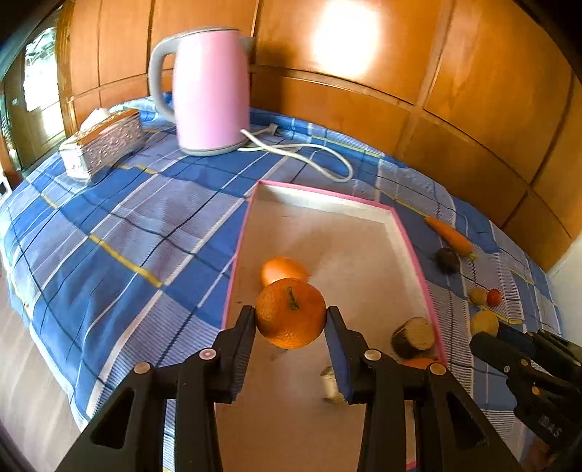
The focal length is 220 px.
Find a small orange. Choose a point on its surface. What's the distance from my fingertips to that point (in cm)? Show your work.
Where the fingertips would meet: at (288, 311), depth ≈ 13.1 cm
Small orange: at (290, 308), depth ≈ 10.3 cm
Forward = object depth - fingertip depth = 10.3 - 13.1 = -2.8 cm
Right of the fingertips ≈ 0.1 cm
Down from the fingertips ≈ -0.8 cm
Straight-line distance = √(forward² + right² + down²) = √((-2.8)² + 0.1² + (-0.8)²) = 2.9 cm
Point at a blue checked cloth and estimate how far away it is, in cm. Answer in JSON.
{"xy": [118, 268], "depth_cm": 18.4}
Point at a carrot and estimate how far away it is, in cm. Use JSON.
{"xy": [457, 241], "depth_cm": 29.4}
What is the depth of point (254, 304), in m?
0.186
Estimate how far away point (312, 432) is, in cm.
12.4
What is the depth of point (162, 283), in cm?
18.4
